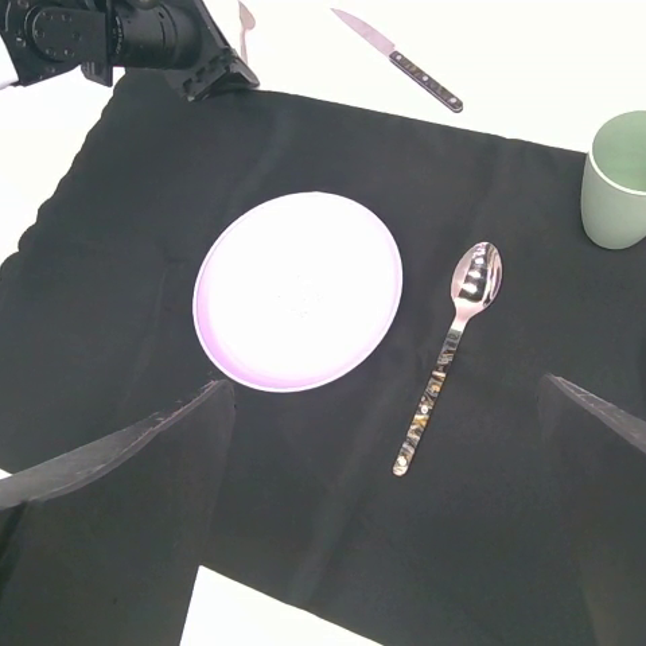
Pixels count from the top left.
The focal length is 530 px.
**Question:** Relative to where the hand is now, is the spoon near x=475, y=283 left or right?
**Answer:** right

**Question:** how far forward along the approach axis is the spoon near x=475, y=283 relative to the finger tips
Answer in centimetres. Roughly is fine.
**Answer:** around 24 centimetres

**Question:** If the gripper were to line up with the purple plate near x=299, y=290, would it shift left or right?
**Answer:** left

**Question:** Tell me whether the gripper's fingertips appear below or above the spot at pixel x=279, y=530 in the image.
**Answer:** above

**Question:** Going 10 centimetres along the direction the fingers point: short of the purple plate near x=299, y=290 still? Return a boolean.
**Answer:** true

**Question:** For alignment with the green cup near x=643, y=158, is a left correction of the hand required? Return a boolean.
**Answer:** false

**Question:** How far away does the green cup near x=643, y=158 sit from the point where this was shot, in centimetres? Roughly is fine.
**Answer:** around 42 centimetres

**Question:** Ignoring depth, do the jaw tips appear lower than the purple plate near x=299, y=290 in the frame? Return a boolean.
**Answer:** true

